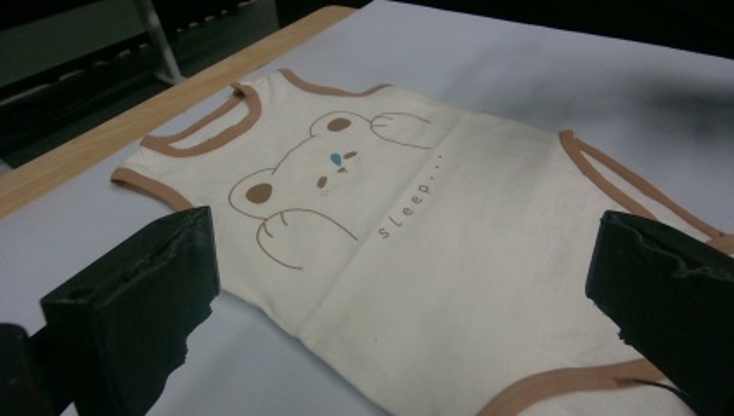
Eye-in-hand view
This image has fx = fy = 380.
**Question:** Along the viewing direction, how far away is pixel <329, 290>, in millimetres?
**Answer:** Pixel <329, 290> sits about 234mm away.

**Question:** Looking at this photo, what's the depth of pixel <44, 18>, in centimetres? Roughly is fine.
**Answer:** 133cm, roughly.

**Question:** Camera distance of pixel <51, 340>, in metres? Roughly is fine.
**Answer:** Roughly 0.05m.

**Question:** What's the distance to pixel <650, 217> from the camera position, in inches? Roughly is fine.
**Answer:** It's roughly 11in from the lens.

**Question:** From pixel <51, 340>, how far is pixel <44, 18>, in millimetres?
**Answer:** My estimate is 1823mm.

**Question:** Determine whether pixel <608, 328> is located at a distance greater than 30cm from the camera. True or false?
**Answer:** False.

